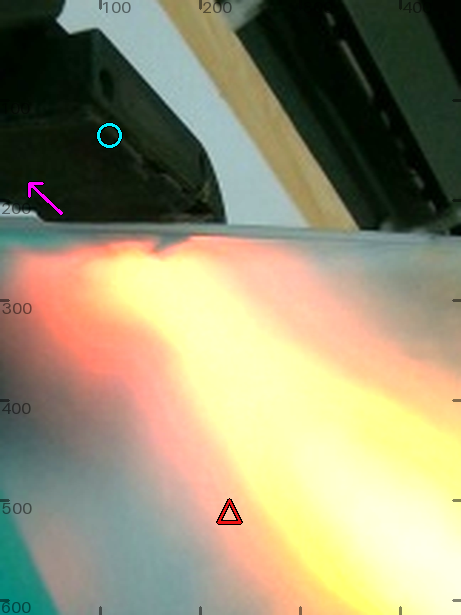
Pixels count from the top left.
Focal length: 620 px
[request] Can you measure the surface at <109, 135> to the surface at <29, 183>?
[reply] Roughly 16 millimeters
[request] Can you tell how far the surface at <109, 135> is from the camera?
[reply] Roughly 69 millimeters
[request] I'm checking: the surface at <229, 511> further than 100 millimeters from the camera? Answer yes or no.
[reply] No
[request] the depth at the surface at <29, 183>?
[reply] Roughly 80 millimeters
